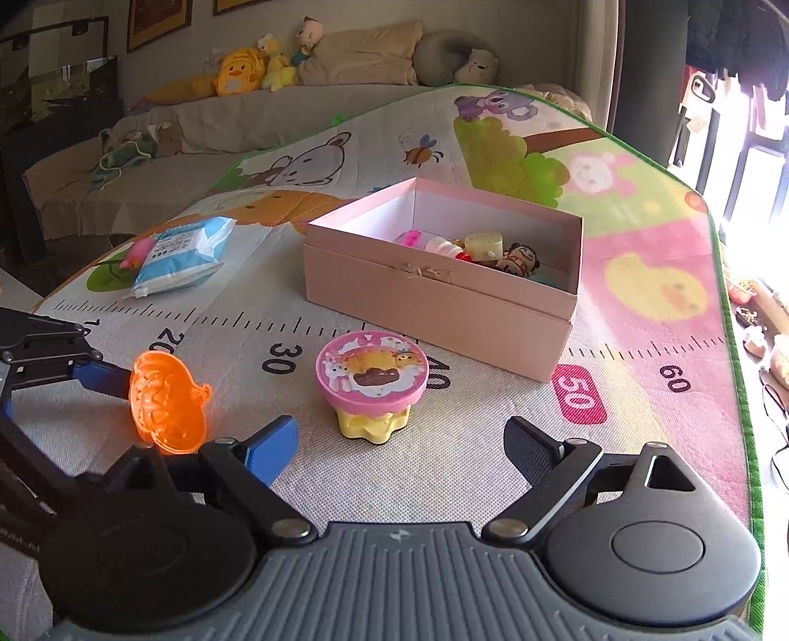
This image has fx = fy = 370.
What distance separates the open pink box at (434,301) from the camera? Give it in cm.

roughly 23.9 cm

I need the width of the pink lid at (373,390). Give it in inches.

roughly 2.1 in

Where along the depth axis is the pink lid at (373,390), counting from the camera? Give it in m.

roughly 0.164 m

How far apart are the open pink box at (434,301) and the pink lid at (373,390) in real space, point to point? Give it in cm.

roughly 9.4 cm

